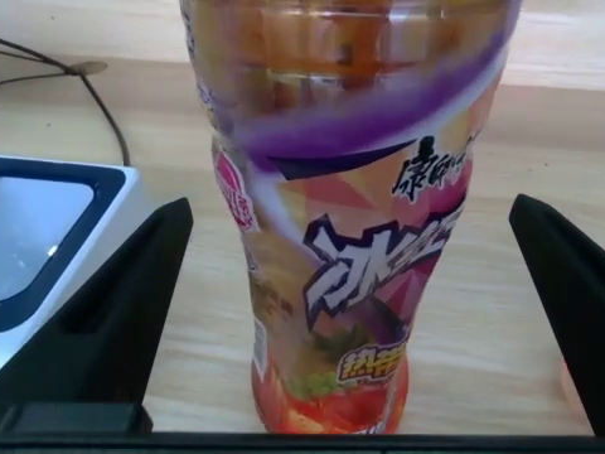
How far apart, point to point, are the bottle at (343, 252) and the surface at (582, 143) (meters)?
About 0.340 m

Give me the range from the camera to the bottle at (343, 252). I need it in meters.
About 0.081 m

how far away is the surface at (366, 288) from the surface at (343, 346)
I need it in meters.
About 0.025 m

what is distance between the surface at (10, 322) and the surface at (34, 255)
I need it in meters.
About 0.032 m

Is the surface at (582, 143) or is the surface at (34, 255) the farther one from the camera?
The surface at (582, 143)

The surface at (366, 288) or the surface at (450, 338), farther from camera?
The surface at (450, 338)

